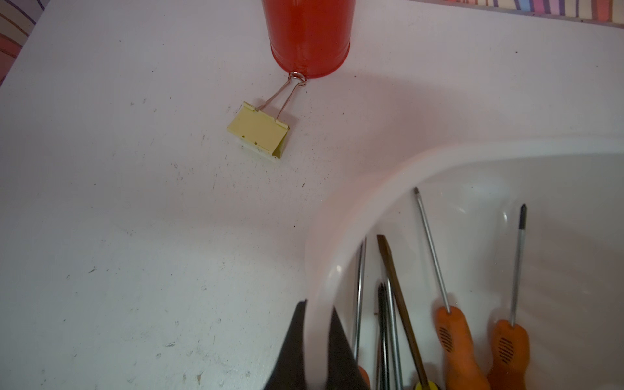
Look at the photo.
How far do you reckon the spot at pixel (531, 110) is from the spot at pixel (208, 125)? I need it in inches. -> 13.4 in
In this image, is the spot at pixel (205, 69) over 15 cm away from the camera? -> yes
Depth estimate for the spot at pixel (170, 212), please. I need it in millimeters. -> 209 mm
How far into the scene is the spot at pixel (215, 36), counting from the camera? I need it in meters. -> 0.258 m
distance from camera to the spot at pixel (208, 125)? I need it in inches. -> 9.0 in
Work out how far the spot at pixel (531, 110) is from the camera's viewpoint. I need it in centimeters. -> 22.9 cm
